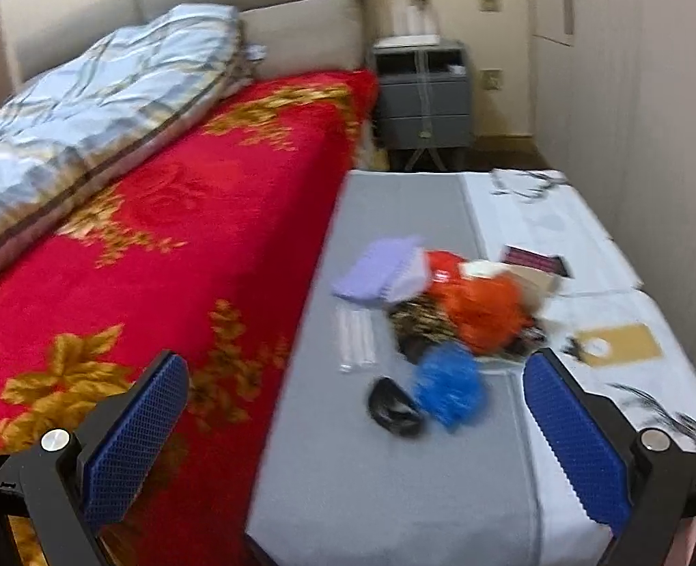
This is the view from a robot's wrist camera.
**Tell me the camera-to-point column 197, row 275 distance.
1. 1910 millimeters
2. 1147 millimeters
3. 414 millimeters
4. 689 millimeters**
3

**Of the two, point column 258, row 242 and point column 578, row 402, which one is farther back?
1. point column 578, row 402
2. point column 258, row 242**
2

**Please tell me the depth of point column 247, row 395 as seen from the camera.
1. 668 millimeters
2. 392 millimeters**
2

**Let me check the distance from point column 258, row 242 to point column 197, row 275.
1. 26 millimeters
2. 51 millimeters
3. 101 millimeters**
3

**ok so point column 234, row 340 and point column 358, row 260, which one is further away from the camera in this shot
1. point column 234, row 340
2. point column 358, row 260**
2

